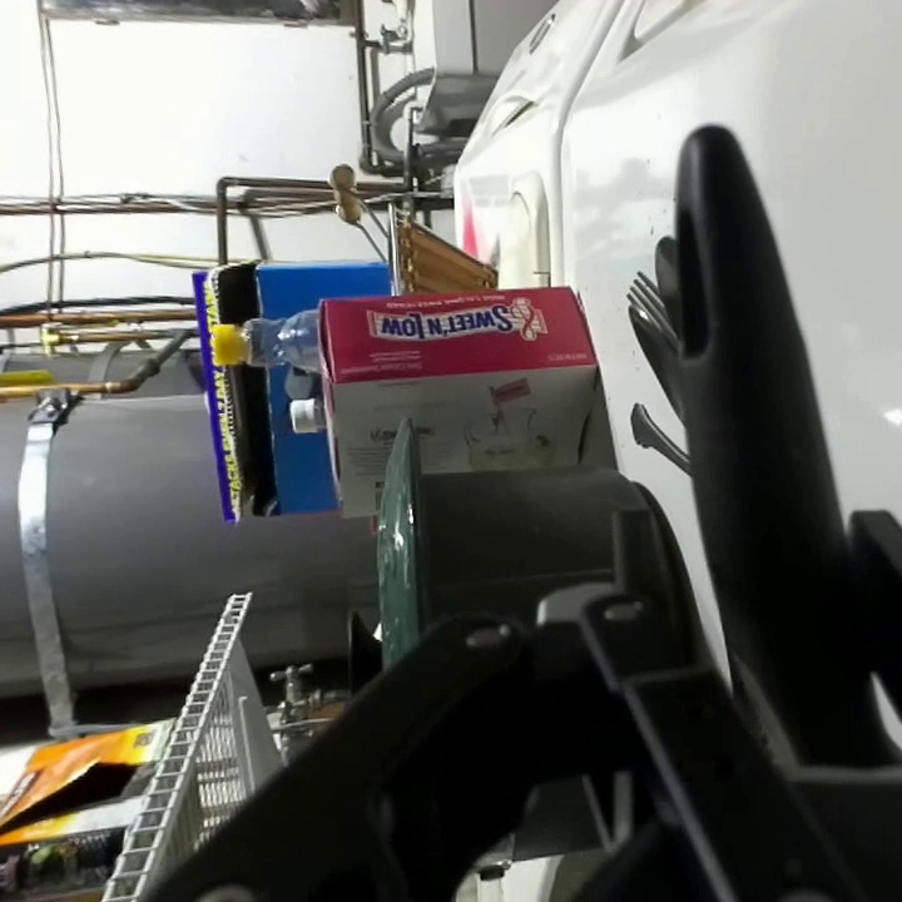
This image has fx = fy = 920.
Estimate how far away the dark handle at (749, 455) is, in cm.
14.3
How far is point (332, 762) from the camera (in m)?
0.096
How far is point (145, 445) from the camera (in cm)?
140.5
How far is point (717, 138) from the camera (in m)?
0.134
